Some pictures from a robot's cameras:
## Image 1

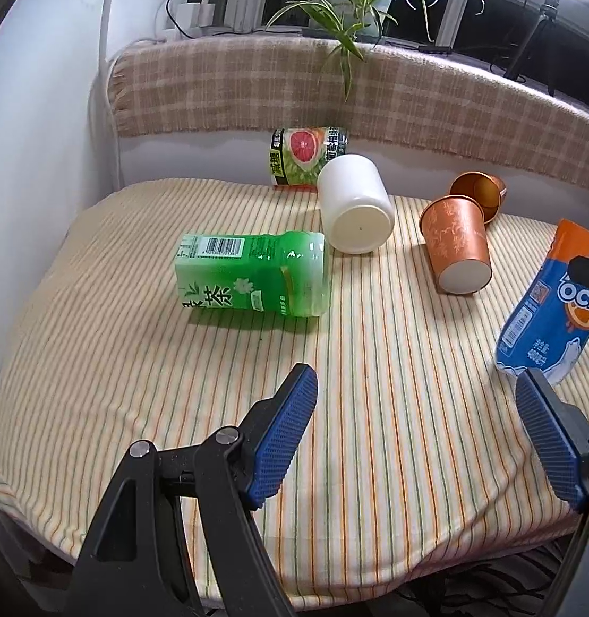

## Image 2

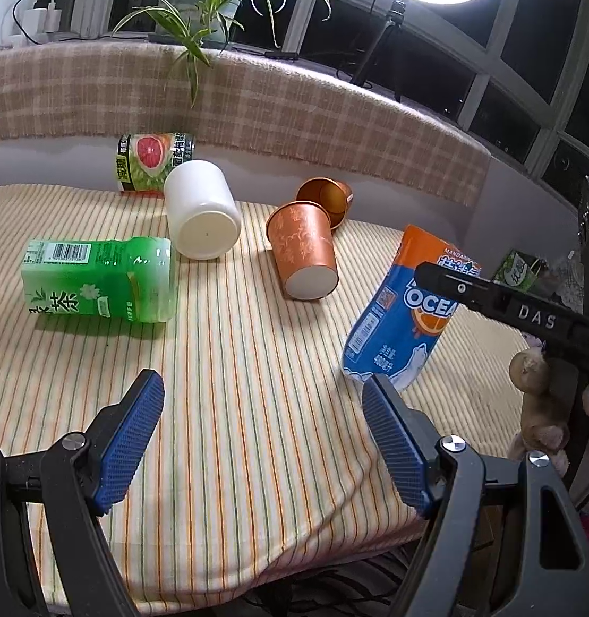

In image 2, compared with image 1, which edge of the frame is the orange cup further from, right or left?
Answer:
right
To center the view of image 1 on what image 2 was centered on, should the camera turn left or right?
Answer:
right
